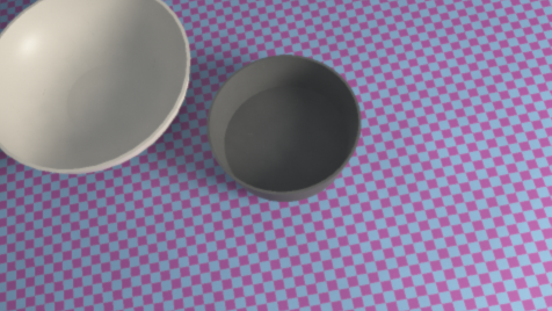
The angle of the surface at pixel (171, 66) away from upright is 47°.
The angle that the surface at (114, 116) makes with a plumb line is 90°.
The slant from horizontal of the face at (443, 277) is 0°.
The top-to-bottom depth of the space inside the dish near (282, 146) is 1.6 inches.
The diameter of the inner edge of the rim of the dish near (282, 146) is 5.0 inches.
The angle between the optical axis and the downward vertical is 23°.
